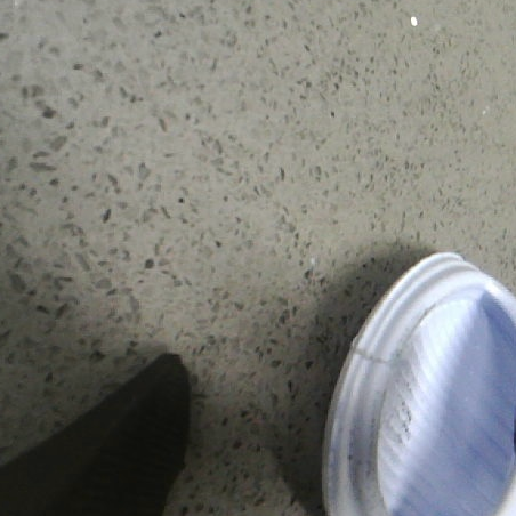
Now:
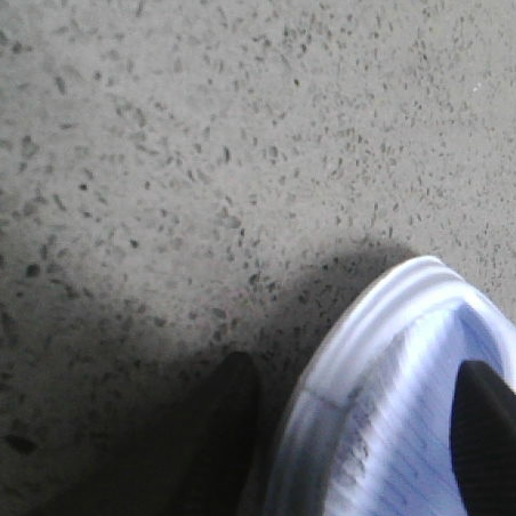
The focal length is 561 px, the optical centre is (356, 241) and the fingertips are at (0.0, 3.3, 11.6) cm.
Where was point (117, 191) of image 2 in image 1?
[204, 203]
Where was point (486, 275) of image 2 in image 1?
[507, 276]
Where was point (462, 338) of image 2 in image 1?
[487, 327]
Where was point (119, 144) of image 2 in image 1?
[204, 167]
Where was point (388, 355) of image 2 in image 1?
[422, 333]
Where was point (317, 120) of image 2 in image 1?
[351, 143]
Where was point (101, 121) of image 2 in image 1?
[191, 151]
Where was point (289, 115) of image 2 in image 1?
[328, 141]
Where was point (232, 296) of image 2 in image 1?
[292, 287]
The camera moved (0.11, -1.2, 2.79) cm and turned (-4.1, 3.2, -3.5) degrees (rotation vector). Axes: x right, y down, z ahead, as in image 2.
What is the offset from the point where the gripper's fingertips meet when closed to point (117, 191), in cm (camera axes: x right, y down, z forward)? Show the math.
Match in image 1: (204, 203)
Lens distortion: small
With the camera's turn undone = (204, 203) rotated by (4.1, -3.2, 3.5) degrees = (172, 151)
Shift in x = 172 − 117 = 55 px
Pixels from centre = 172 − 356 = -184 px
Depth = (focal length × move right − pixels from centre × move ahead) ÷ shift = (561 × 0.11 − (-184) × 2.79) ÷ 55 = (61.71 − (-513.36)) ÷ 55 = 575.07 ÷ 55 = 10.5 cm
Right of the camera = (x − centre x) × depth ÷ focal length = (117 − 356) × 10.5 ÷ 561 = -4.5 cm
Down from the camera = (y − centre y) × depth ÷ focal length = (191 − 241) × 10.5 ÷ 561 = -0.9 cm
From the fingertips = (right, down, depth) − fingertips = (-4.5, -0.9, 10.5) − (0.0, 3.3, 11.6) = (-4.5, -4.2, -1.1) cm
Would the fingertips close on that exact spot? no
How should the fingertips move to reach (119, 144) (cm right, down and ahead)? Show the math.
Match in image 1: (204, 167)
Lens distortion: small
With the camera's turn undone = (204, 167) rotated by (4.1, -3.2, 3.5) degrees = (174, 114)
Shift in x = 174 − 119 = 55 px
Pixels from centre = 174 − 356 = -182 px
Depth = (focal length × move right − pixels from centre × move ahead) ÷ shift = (561 × 0.11 − (-182) × 2.79) ÷ 55 = (61.71 − (-507.78)) ÷ 55 = 569.49 ÷ 55 = 10.4 cm
Right of the camera = (x − centre x) × depth ÷ focal length = (119 − 356) × 10.4 ÷ 561 = -4.4 cm
Down from the camera = (y − centre y) × depth ÷ focal length = (144 − 241) × 10.4 ÷ 561 = -1.8 cm
From the fingertips = (right, down, depth) − fingertips = (-4.4, -1.8, 10.4) − (0.0, 3.3, 11.6) = (-4.4, -5.1, -1.2) cm
Would the fingertips close on that exact spot? no
